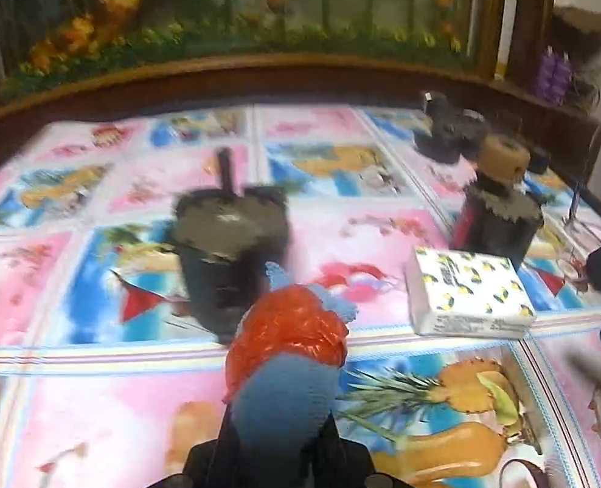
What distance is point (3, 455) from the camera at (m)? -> 0.122 m
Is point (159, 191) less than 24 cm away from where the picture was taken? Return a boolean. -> False
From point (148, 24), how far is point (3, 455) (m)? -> 1.285 m
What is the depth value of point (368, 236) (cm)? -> 27.7 cm
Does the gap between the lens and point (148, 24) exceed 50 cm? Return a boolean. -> True
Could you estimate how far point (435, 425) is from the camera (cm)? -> 15.6 cm
